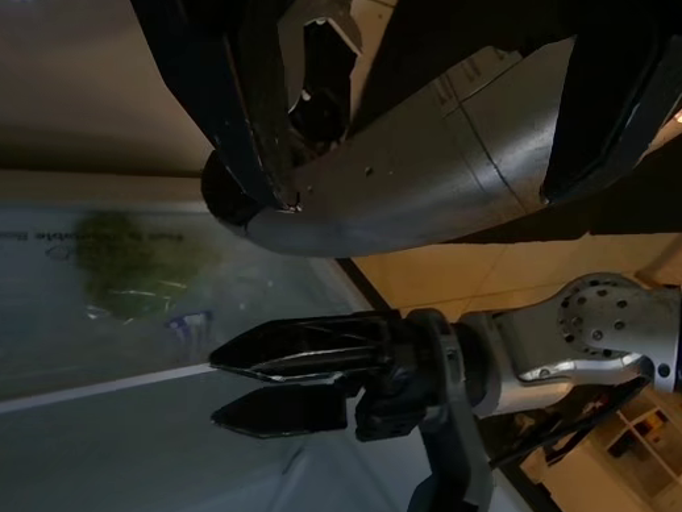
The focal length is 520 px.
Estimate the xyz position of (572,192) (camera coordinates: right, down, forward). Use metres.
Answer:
(0.044, -0.012, 0.097)

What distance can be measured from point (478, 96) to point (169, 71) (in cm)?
22.1

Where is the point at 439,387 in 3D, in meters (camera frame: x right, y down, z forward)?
(0.052, 0.070, 0.273)

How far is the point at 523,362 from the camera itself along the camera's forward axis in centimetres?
29.9

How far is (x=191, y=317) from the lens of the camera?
472 millimetres

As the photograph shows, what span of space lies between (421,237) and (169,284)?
26.2cm

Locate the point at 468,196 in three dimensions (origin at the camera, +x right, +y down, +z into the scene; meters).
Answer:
(0.072, -0.033, 0.293)

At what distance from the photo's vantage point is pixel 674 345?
0.266 meters

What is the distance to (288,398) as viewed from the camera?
0.302 meters

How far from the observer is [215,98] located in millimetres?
76

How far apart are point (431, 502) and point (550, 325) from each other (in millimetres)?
125

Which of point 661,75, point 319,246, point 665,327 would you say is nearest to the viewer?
point 661,75

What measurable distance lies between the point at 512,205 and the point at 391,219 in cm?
7.3

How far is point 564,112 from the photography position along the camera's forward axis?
0.315 ft

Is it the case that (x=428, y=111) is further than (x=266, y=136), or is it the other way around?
(x=428, y=111)

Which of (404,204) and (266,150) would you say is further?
(404,204)

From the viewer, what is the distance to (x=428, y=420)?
0.899ft

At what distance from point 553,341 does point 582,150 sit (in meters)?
0.234

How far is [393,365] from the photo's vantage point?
0.259 metres

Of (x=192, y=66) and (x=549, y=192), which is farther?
(x=549, y=192)

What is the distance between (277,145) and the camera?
9.2 centimetres

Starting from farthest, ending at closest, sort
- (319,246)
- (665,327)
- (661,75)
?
(319,246) > (665,327) > (661,75)
